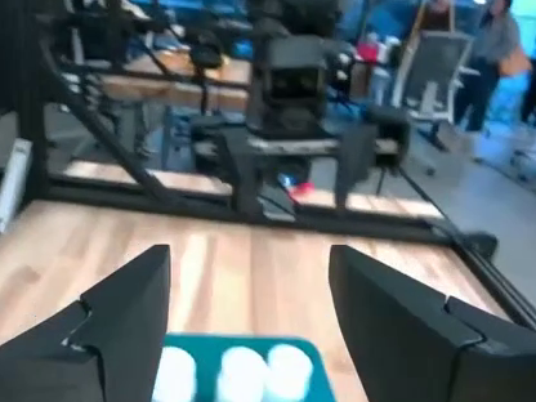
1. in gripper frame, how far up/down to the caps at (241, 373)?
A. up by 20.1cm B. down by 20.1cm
B
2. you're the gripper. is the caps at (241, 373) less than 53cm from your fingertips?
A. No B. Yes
B
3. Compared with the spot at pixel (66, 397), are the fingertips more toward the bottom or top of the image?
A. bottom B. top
B
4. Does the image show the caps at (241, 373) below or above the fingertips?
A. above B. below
B
